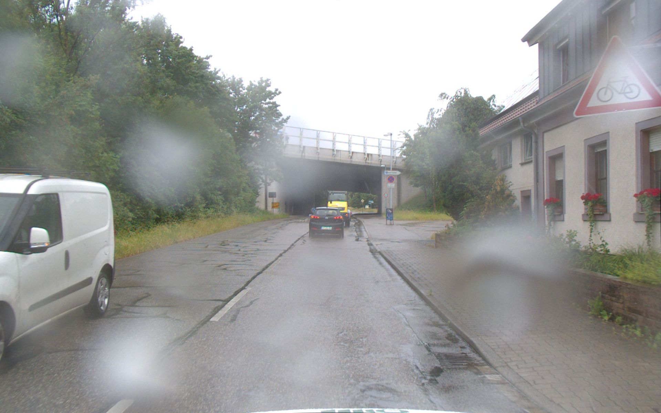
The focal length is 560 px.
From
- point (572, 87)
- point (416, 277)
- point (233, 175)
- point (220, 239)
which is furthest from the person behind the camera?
point (233, 175)

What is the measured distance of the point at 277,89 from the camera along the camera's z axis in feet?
203

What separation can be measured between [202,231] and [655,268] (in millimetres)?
22317

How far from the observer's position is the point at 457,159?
1934 cm

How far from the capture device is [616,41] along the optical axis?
5.52 meters

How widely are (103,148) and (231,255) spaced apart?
7.23m

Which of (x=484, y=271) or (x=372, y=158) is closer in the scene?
(x=484, y=271)

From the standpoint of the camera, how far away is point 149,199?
25.4 meters

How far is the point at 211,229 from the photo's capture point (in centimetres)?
2910

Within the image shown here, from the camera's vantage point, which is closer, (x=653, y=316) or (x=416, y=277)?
(x=653, y=316)

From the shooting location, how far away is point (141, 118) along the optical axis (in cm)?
2806

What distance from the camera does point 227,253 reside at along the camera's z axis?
1695 cm

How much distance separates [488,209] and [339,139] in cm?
6023

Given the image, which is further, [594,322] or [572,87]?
[594,322]

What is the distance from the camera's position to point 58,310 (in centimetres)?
606

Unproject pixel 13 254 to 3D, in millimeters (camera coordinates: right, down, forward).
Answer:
(-2937, 447, 5062)

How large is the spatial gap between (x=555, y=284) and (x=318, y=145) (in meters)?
65.8

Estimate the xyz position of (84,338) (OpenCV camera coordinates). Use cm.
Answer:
(-284, 146, 630)

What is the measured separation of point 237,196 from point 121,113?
2396 centimetres

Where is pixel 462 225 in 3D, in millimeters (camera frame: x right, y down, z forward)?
(4031, 670, 17650)

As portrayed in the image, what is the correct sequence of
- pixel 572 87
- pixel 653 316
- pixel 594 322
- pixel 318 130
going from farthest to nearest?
pixel 318 130 > pixel 594 322 > pixel 653 316 > pixel 572 87

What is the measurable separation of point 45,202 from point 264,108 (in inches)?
2096

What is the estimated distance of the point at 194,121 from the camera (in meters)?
31.6
